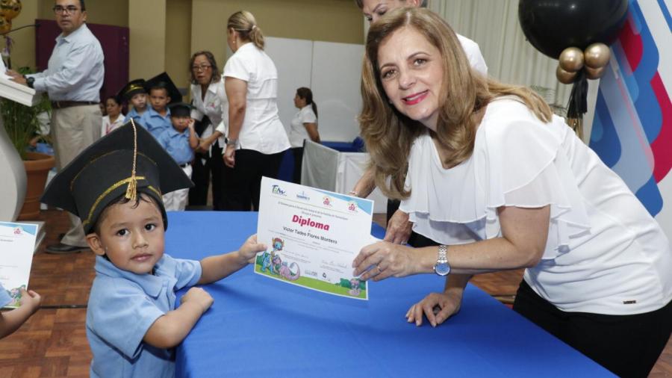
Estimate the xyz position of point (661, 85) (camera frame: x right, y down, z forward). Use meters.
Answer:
(1.73, -0.55, 3.33)

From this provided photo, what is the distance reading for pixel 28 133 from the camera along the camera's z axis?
538 cm

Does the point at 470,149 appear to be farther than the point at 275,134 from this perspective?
No

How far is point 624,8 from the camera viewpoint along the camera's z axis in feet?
11.4

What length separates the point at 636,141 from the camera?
3.53m

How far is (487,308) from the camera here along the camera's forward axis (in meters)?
1.67

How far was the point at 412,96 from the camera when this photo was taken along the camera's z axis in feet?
4.62

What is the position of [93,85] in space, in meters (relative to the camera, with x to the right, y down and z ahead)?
(-1.82, -0.78, 4.71)

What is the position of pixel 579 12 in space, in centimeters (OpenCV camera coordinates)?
(135, -98, 349)

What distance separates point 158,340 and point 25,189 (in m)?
3.65

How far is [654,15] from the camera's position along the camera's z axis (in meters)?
3.40

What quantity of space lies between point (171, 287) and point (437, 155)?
29.7 inches

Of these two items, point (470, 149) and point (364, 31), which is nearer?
point (470, 149)

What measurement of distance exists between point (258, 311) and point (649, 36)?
290 centimetres

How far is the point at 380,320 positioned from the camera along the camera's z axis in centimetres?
154

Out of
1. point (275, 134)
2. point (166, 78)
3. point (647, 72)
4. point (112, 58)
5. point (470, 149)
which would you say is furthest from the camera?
point (112, 58)

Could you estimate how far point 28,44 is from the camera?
8.94 meters

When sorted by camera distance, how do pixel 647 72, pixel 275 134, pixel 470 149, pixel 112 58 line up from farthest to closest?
pixel 112 58 → pixel 275 134 → pixel 647 72 → pixel 470 149

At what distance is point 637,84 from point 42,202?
3196mm

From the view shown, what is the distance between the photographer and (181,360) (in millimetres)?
1332

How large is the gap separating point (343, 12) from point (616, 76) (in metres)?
6.87

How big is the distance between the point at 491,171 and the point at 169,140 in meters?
4.17

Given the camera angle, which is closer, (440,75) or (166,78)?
(440,75)
